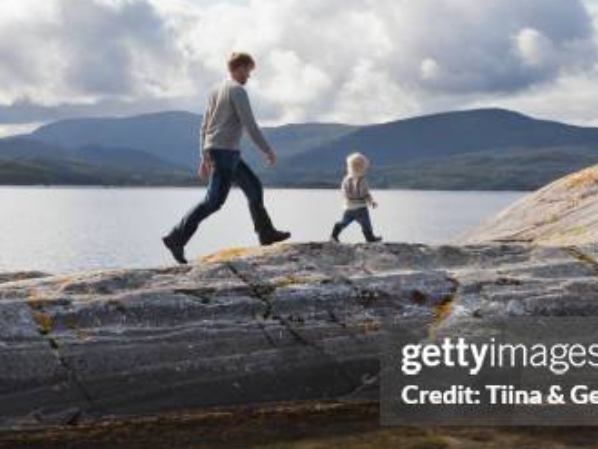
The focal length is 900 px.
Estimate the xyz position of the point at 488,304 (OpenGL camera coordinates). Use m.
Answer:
(3.47, -1.47, -16.58)

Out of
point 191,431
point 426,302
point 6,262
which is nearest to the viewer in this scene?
point 191,431

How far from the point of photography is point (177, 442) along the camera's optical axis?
44.2 ft

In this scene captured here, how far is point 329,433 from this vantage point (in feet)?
46.2

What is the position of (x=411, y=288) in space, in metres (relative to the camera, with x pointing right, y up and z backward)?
(2.08, -1.18, -16.68)

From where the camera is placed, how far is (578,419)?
15432mm

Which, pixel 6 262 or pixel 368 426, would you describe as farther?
pixel 6 262

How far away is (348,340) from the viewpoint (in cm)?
1578

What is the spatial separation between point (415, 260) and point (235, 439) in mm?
5858

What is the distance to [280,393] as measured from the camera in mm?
15241

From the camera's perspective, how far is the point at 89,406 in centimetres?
1423

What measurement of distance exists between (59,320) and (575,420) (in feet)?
29.1

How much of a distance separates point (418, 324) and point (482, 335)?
3.84 ft

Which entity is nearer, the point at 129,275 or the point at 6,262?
the point at 129,275

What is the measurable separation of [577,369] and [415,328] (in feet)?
10.8

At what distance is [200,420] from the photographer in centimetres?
1453

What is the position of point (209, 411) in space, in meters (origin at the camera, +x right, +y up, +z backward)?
(-1.48, -3.10, -14.82)

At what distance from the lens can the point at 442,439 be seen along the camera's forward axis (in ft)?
46.2

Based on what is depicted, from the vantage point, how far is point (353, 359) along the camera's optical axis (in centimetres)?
1573

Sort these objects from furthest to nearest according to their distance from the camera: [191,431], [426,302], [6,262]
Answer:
[6,262] → [426,302] → [191,431]

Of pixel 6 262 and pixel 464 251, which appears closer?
pixel 464 251

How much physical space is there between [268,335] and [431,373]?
306cm

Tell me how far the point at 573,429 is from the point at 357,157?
406 inches
